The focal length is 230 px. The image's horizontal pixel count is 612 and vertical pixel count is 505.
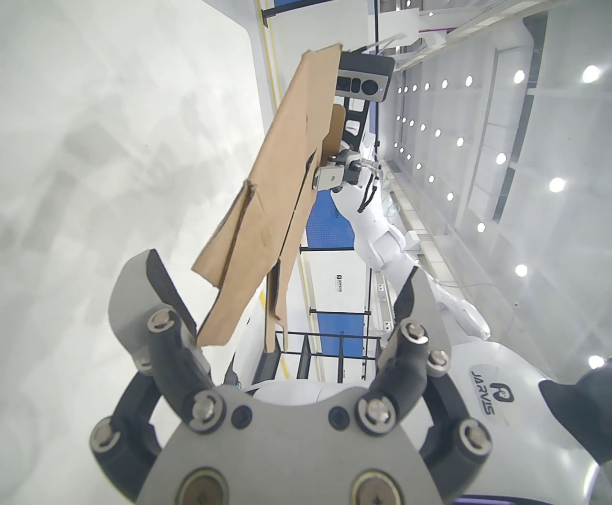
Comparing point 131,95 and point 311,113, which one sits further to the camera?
point 131,95

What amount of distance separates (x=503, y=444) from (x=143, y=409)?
1.499 feet

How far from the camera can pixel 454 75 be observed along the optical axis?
13.978ft

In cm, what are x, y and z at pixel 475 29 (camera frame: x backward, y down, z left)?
(-327.8, -368.5, -296.8)

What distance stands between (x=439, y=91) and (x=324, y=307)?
536.3 centimetres

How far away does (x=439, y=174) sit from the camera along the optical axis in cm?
527.0

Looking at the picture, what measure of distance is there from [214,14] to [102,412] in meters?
0.600

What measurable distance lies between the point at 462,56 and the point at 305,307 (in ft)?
18.073

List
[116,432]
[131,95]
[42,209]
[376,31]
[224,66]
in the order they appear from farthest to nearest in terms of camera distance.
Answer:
[376,31] > [224,66] > [131,95] > [42,209] > [116,432]

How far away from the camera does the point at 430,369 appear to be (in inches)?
2.94

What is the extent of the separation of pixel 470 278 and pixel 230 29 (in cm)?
547.9

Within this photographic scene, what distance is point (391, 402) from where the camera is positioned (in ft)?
0.207

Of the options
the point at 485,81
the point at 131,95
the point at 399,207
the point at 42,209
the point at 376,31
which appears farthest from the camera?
the point at 399,207

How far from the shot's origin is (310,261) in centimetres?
373.0

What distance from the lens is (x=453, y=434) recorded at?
0.199ft

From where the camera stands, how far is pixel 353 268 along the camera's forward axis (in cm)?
362.8

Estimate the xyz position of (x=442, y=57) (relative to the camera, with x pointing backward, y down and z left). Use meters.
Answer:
(-4.466, -4.195, -3.174)

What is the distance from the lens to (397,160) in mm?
6411

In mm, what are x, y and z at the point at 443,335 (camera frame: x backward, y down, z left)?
(-84, 30, -57)

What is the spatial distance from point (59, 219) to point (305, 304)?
384.4 centimetres

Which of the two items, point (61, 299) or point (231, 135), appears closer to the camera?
point (61, 299)

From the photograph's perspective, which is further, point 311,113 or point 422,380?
point 311,113

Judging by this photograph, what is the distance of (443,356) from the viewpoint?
7.7 cm
